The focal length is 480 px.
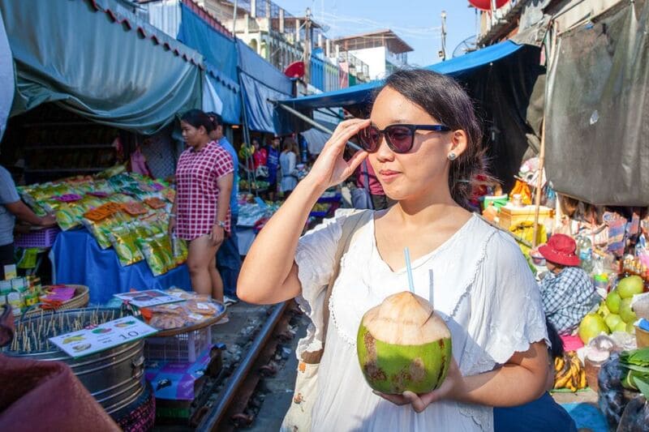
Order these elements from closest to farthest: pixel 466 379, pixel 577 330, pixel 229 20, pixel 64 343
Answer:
pixel 466 379, pixel 64 343, pixel 577 330, pixel 229 20

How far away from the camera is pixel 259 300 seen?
5.19 feet

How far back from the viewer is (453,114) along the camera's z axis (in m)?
1.54

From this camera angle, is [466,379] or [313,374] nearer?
[466,379]

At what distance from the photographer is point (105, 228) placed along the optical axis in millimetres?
5273

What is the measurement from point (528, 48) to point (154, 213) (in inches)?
250

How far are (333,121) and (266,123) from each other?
963 centimetres

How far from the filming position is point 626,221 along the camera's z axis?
500cm

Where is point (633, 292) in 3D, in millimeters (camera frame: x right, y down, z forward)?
(2770, 684, 4344)

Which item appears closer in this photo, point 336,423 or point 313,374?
point 336,423

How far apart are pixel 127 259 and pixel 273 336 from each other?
69.3 inches

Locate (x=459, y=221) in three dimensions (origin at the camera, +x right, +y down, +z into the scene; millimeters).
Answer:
(456, 19, 1633)

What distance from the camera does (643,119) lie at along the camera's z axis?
4113mm

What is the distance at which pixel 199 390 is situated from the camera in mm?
3590

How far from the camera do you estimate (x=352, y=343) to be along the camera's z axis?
58.7 inches

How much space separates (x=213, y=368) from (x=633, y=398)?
9.98 feet

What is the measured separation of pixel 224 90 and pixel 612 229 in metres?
7.69

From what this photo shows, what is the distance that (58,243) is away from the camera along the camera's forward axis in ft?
16.7

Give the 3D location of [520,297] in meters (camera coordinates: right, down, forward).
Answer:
(0.59, 0.25, 1.47)

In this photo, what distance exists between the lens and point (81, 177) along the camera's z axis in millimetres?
6621

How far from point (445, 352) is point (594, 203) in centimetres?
471

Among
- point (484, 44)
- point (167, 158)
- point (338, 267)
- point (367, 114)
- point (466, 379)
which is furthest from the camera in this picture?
point (484, 44)

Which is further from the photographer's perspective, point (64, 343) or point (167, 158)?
point (167, 158)
